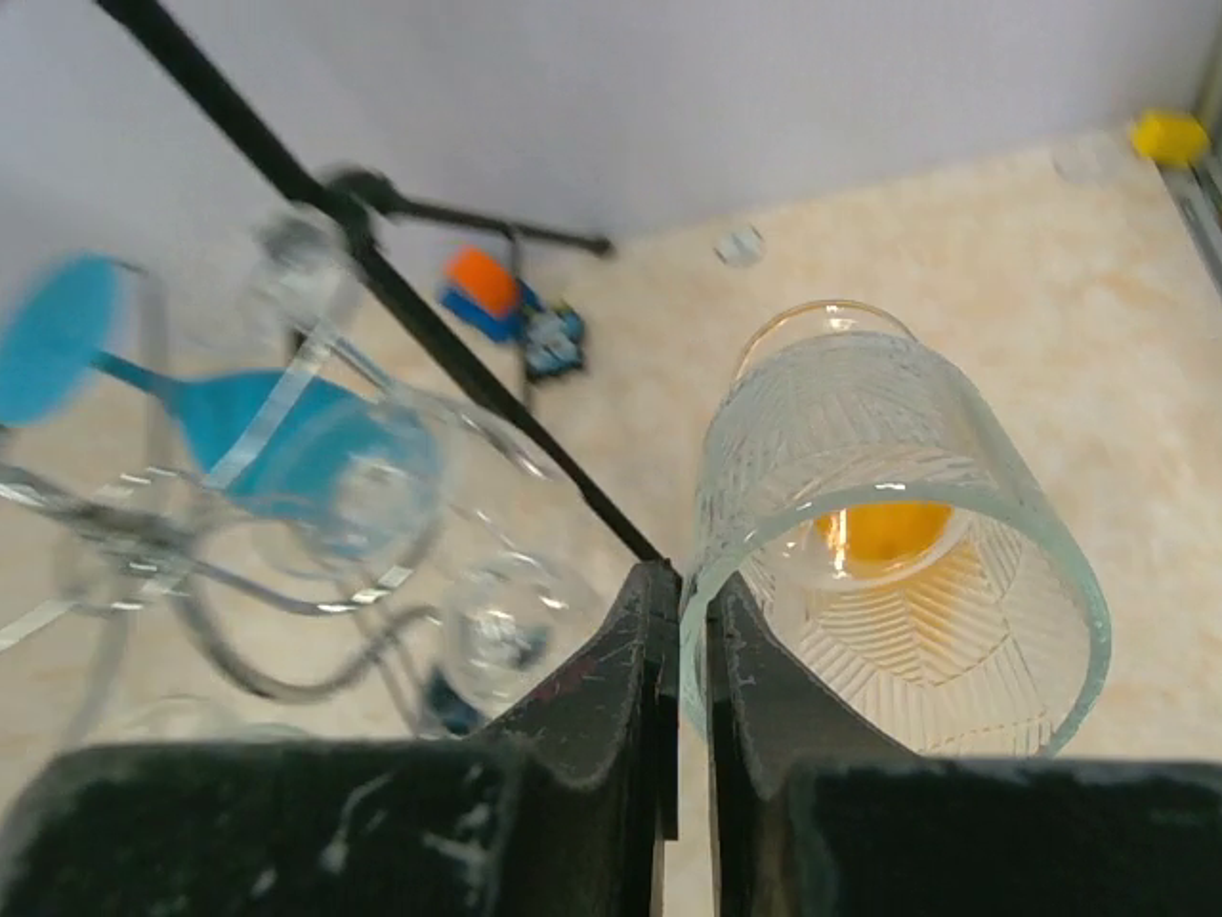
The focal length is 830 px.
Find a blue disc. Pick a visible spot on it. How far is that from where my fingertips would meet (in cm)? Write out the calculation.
Where the fingertips would meet: pixel (692, 578), depth ~ 14.9 cm
Blue disc: pixel (54, 339), depth ~ 32.1 cm
Forward = object depth - fingertip depth = 32.1 - 14.9 = 17.2 cm
Right of the fingertips ~ -25.6 cm
Down from the fingertips ~ -7.0 cm
Distance = sqrt(forward**2 + right**2 + down**2) = sqrt(17.2**2 + (-25.6)**2 + (-7.0)**2) = 31.6 cm
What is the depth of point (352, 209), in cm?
43.1
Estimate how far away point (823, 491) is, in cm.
13.3
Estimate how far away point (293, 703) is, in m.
0.61
